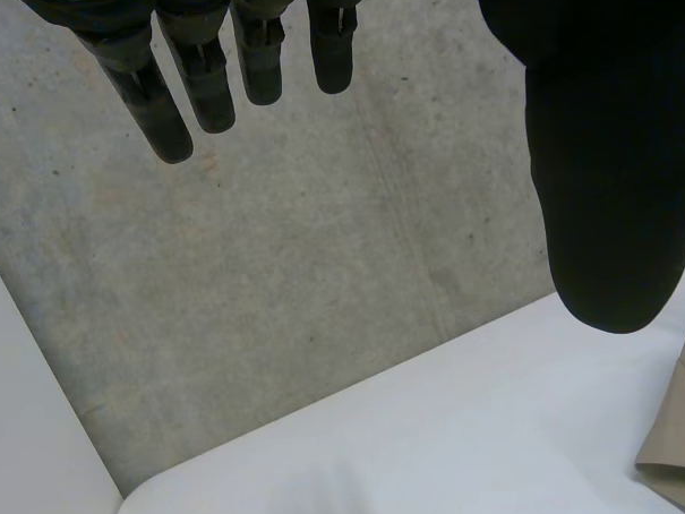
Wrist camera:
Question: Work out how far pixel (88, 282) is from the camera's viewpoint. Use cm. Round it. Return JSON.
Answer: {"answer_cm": 64}

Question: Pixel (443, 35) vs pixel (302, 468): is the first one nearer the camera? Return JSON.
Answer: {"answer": false}

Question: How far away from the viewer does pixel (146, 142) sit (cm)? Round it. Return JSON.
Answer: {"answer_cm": 63}

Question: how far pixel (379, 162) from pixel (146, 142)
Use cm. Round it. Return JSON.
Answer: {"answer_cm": 34}

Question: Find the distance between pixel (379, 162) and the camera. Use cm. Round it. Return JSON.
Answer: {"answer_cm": 70}

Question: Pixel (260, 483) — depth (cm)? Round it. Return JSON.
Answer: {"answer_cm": 56}

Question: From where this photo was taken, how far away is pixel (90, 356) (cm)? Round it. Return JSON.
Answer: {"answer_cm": 66}

